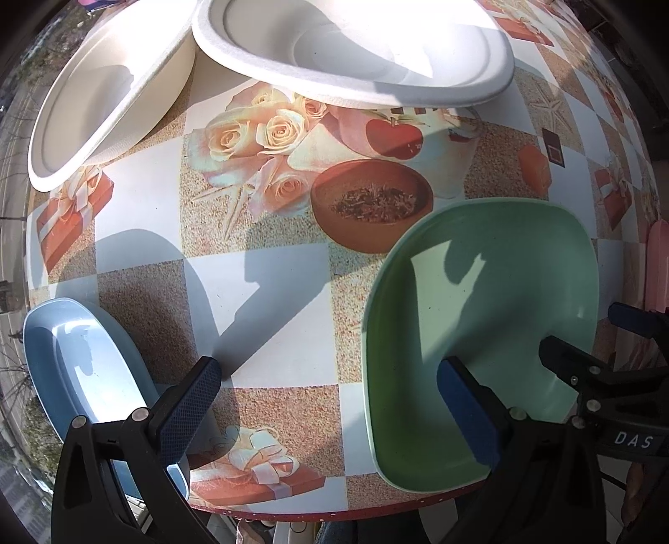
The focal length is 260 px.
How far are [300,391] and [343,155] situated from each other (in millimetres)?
106

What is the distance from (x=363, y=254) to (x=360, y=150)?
0.045m

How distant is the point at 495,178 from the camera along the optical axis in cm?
10.1

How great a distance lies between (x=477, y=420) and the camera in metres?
0.069

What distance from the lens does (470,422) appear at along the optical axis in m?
0.074

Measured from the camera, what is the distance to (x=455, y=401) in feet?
0.299

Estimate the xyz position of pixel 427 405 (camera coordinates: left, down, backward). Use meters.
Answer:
(-0.050, 0.061, -0.114)

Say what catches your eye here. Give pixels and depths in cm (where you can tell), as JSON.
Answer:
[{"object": "blue plate", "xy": [75, 368]}, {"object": "patterned tabletop", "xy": [288, 289], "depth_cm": 10.5}, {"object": "green plate", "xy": [480, 301]}]

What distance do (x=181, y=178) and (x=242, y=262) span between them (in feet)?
0.165

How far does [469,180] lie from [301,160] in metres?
0.078

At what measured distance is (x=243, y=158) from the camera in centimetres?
9.7

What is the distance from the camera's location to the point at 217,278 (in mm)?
104

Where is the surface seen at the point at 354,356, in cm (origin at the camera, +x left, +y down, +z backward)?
(-1.1, 3.1, -11.0)

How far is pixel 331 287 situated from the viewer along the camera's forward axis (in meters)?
0.106

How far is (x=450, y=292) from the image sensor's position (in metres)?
0.106
